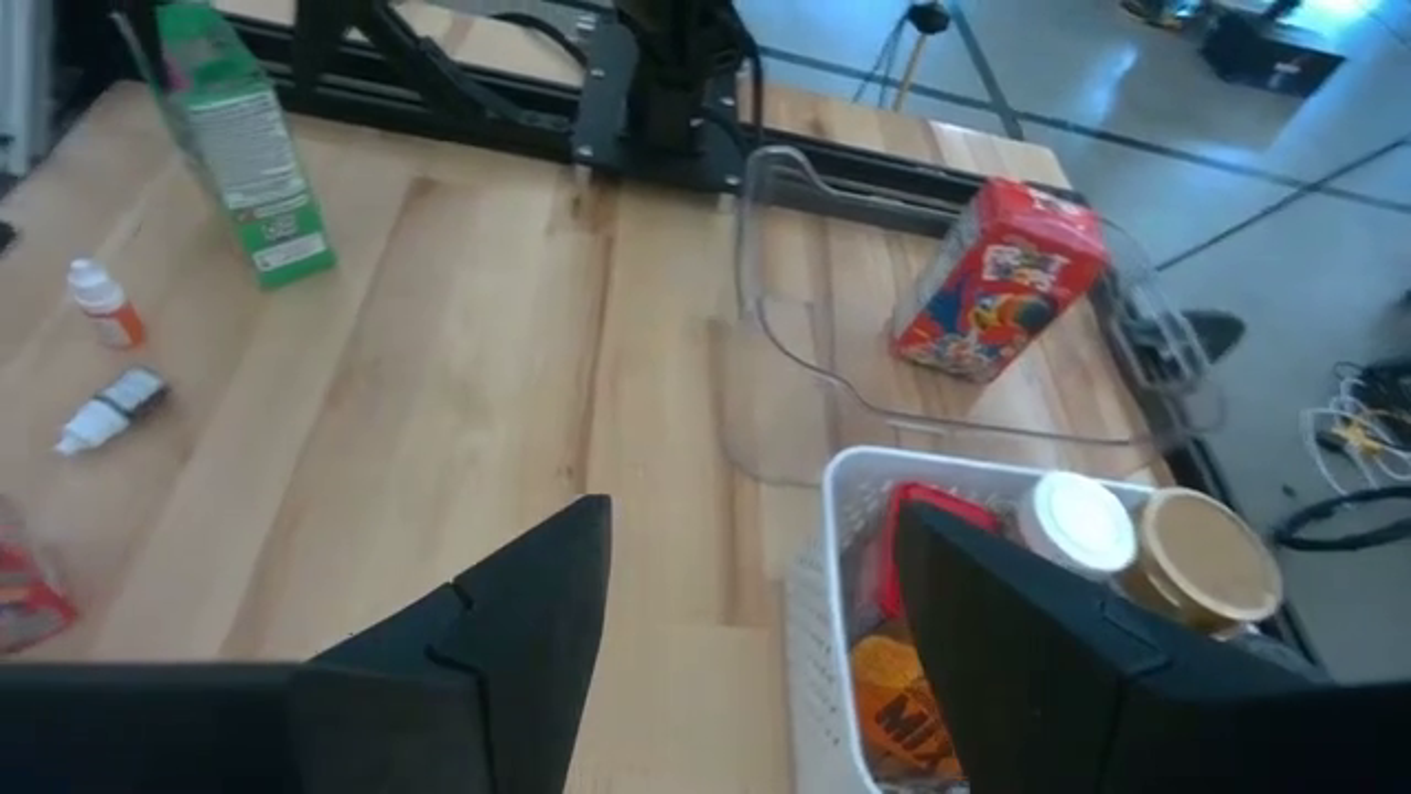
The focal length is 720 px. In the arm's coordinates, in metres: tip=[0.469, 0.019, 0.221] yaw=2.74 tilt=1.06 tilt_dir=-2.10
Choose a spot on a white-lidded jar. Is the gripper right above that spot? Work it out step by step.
White-lidded jar: at (1070, 517)
Spot straight below the gripper: below the picture
Offset right in the picture: about 0.169 m
Offset up in the picture: about 0.090 m
Picture right, in the arm's axes = (cos(yaw), sin(yaw)) = (cos(2.74), sin(2.74)) = (-0.920, 0.391)
Picture up, in the arm's axes = (-sin(yaw), cos(yaw)) = (-0.391, -0.920)
Move = offset right * picture right + offset up * picture up = 0.169 * (-0.920, 0.391) + 0.090 * (-0.391, -0.920) = (-0.191, -0.017) m
Goal = tip + move = (0.469, 0.019) + (-0.191, -0.017) = (0.278, 0.002) m
Distance to move = sqrt((-0.191)^2 + (-0.017)^2) = 0.192 m
Lined up (within 0.02 m)? 0.192 >= 0.02, so no
